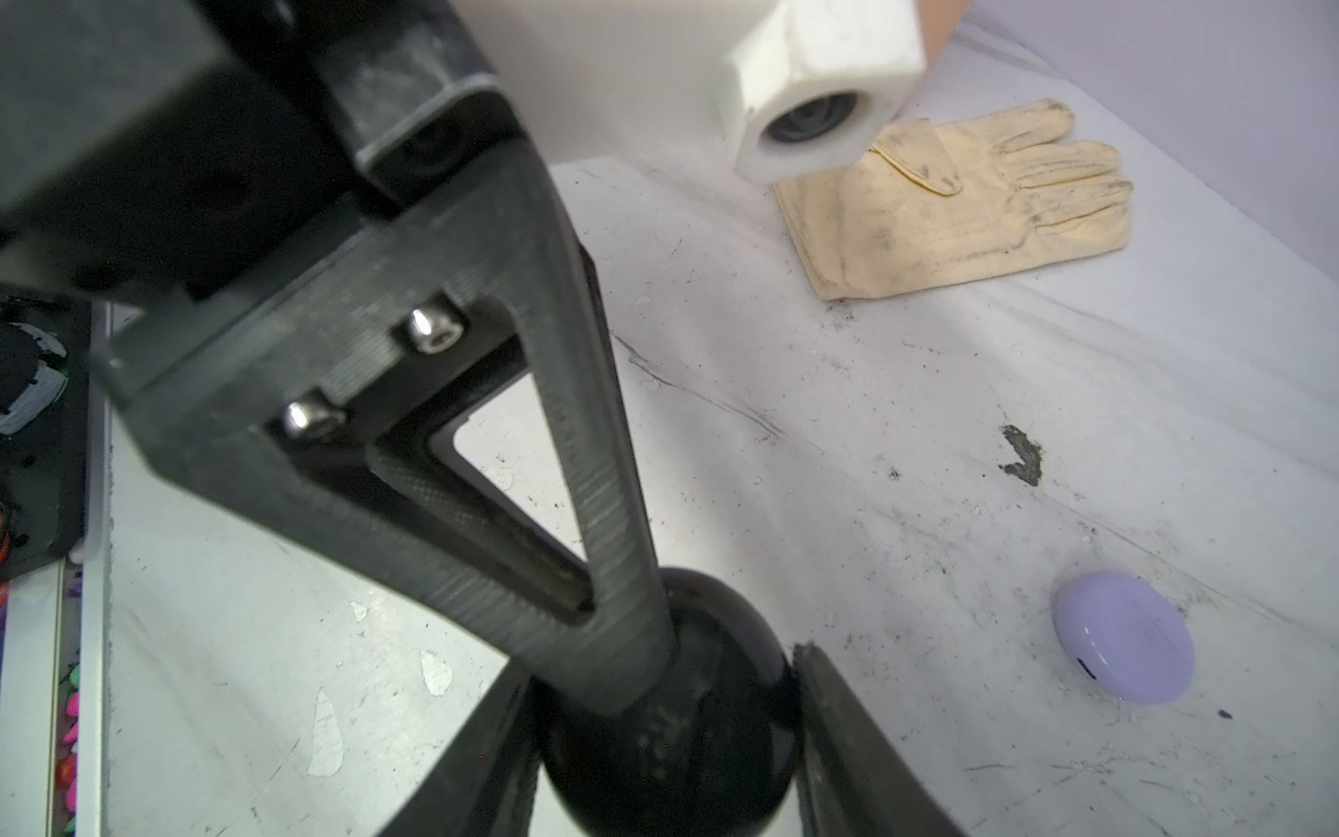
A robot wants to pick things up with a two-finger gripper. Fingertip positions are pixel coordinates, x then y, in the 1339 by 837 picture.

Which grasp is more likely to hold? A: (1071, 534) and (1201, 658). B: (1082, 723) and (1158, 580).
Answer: B

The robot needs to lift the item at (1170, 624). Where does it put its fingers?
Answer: [[1076, 549], [1144, 733]]

